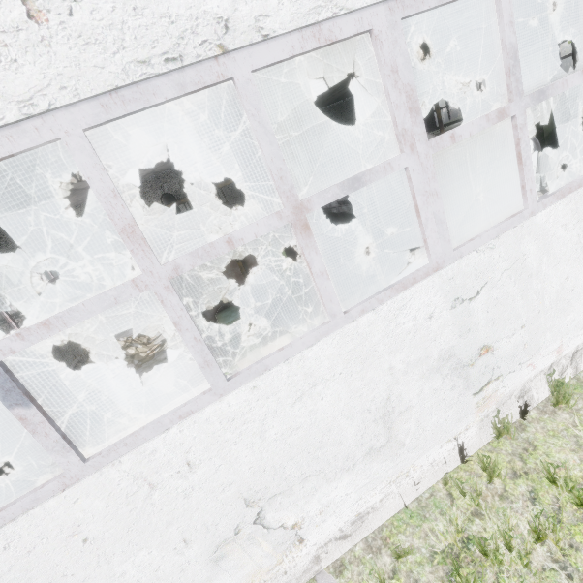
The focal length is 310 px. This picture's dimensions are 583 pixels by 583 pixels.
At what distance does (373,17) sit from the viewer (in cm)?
257

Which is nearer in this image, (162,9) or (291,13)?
(162,9)

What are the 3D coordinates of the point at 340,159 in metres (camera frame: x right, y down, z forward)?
(2.14, -5.82, 13.52)

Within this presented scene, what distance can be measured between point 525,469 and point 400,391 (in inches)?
77.0

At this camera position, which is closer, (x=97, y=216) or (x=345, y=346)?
(x=345, y=346)

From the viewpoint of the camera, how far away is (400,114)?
9.35 feet

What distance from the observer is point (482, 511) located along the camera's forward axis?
366cm

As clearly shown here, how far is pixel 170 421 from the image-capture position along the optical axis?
2.75 m

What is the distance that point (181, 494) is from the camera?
2.90 metres

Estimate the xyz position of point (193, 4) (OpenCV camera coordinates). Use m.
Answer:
(-0.68, -1.99, 2.10)

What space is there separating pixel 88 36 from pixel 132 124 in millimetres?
7821

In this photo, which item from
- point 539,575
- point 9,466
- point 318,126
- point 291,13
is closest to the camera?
point 291,13

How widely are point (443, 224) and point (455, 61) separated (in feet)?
73.7

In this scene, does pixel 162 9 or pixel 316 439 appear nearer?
pixel 162 9

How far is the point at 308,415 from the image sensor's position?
320cm

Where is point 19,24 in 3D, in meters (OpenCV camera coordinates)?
(-1.65, -1.62, 1.83)

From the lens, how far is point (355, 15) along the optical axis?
252 centimetres

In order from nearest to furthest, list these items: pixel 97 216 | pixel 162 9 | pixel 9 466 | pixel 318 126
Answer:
pixel 162 9
pixel 9 466
pixel 97 216
pixel 318 126

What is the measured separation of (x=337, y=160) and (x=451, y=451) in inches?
493

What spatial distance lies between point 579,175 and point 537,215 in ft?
3.21

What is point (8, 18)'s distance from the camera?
1810 mm

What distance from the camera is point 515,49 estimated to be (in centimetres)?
312

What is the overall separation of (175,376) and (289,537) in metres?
6.99
